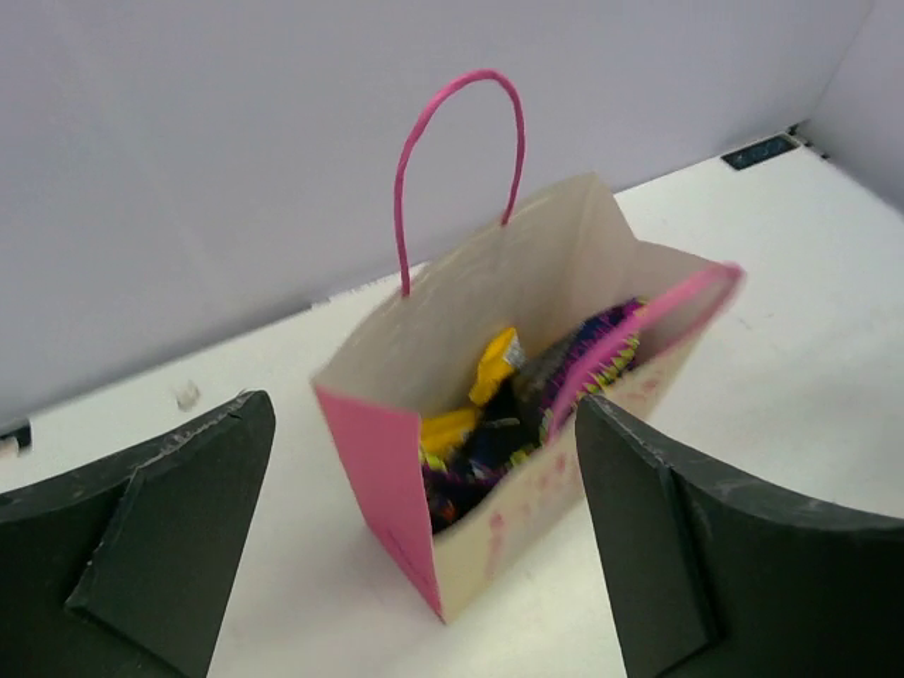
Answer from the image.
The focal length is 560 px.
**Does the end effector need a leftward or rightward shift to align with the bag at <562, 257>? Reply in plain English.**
To bring the tool in line with the bag at <562, 257>, nudge it right.

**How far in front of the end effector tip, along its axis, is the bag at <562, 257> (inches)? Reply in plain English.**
The approach-axis offset between the TCP and the bag at <562, 257> is 7.4 inches.

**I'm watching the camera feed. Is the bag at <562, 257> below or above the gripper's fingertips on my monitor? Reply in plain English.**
In the photo, the bag at <562, 257> is above the gripper's fingertips.

